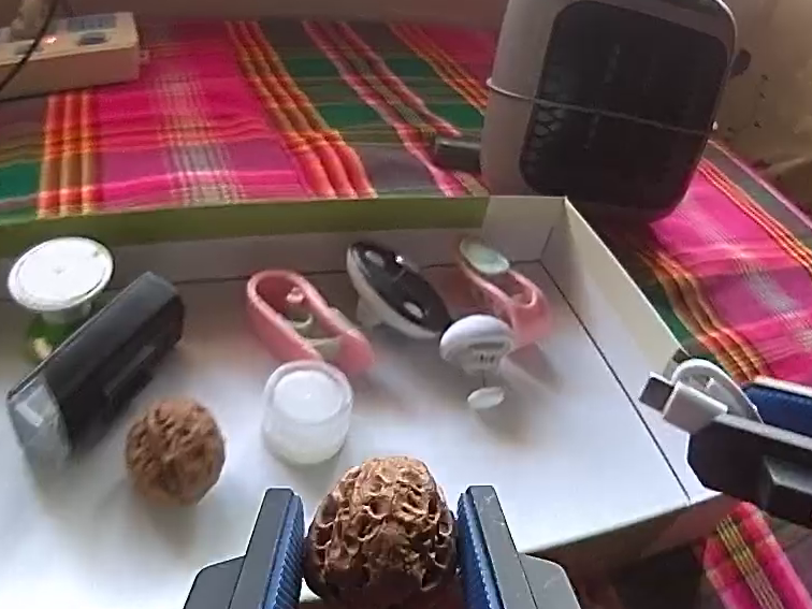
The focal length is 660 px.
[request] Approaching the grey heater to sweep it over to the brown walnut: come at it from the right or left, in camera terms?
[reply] Right.
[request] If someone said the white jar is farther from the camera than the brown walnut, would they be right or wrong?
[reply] Right.
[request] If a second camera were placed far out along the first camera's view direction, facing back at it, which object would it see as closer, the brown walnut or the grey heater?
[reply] The grey heater.
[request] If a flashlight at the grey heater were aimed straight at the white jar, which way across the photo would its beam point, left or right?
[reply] Left.
